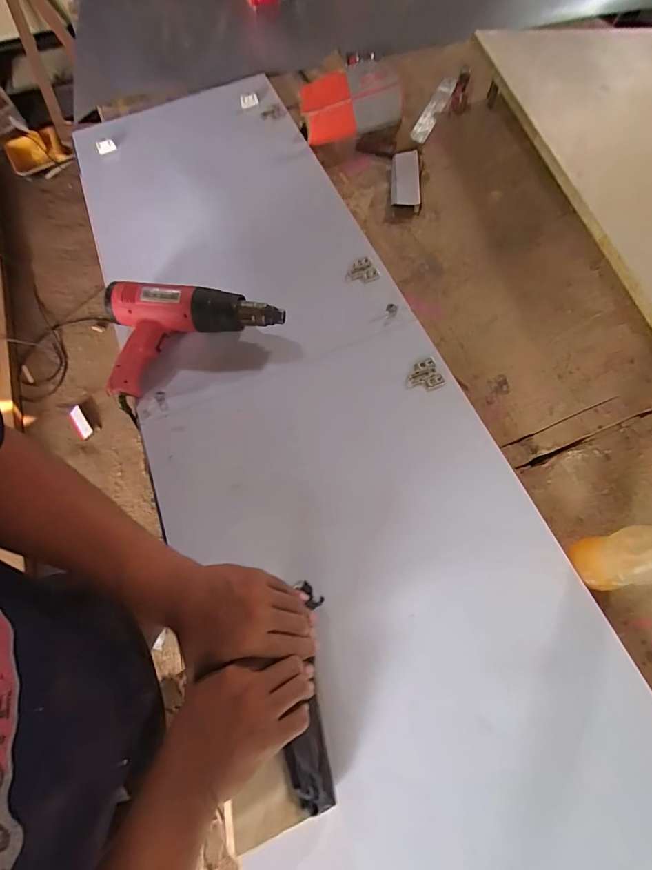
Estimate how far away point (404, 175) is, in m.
0.783
